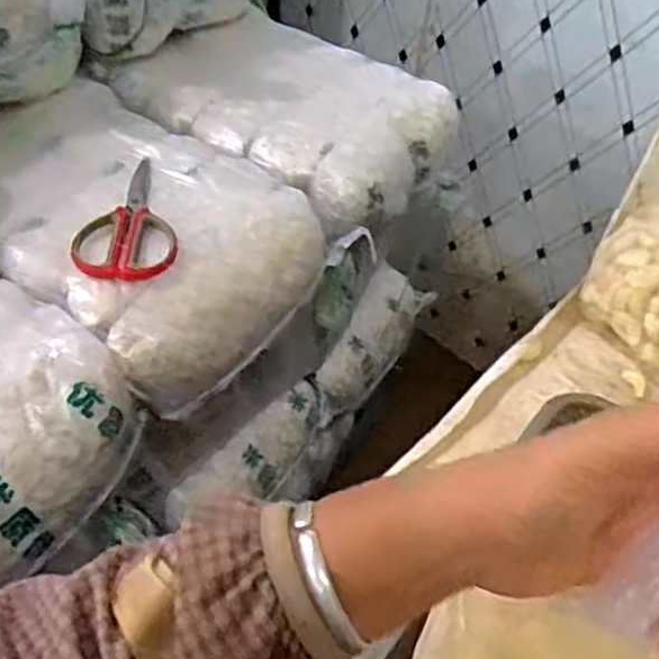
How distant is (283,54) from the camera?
1.00 metres

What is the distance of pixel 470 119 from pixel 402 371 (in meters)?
0.52

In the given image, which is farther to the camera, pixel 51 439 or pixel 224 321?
pixel 224 321

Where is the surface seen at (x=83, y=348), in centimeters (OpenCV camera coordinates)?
(-21.4, 1.6, 69.0)

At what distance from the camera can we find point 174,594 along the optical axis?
285 mm

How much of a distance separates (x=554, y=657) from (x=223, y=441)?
27.13 inches

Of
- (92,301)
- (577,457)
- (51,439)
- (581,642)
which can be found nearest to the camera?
(577,457)

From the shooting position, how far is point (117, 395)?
2.275 feet

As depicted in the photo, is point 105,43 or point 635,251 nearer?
point 635,251

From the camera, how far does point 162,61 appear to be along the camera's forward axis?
1.03 meters

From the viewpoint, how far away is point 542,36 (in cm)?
123.5

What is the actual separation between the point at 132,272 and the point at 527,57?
818 millimetres

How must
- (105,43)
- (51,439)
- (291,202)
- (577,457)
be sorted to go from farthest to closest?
(105,43) → (291,202) → (51,439) → (577,457)

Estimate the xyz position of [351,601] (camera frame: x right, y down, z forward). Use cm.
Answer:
(0.7, 9.7, 29.4)

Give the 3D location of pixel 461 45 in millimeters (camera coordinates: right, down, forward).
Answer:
(212, -463, 1341)

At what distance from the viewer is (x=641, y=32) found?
3.739 feet

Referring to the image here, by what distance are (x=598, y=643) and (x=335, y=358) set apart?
0.77m

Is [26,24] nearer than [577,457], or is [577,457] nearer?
[577,457]

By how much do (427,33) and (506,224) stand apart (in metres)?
0.36

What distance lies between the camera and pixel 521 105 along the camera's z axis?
4.376ft

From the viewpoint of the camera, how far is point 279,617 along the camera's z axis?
0.28 m

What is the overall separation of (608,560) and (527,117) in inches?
44.59

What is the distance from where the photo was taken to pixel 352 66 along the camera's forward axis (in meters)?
0.98
